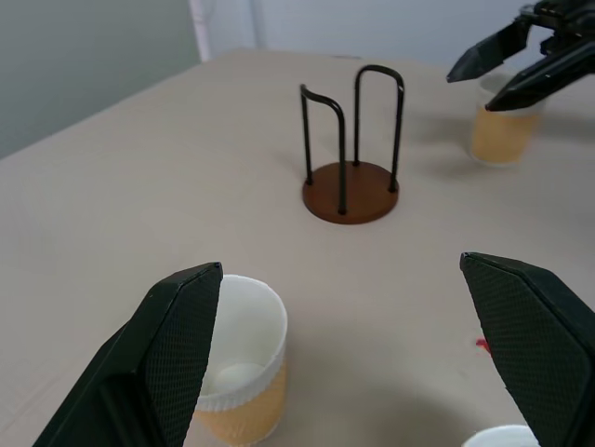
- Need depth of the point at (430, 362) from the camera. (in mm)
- About 249 millimeters.
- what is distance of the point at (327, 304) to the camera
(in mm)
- Depth: 288 millimeters.
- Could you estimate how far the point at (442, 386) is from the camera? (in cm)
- Approximately 23.7 centimeters.
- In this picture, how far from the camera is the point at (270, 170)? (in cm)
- It's 42.8 centimeters away.
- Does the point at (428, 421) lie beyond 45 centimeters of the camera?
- No
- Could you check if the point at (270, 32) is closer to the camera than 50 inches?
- Yes
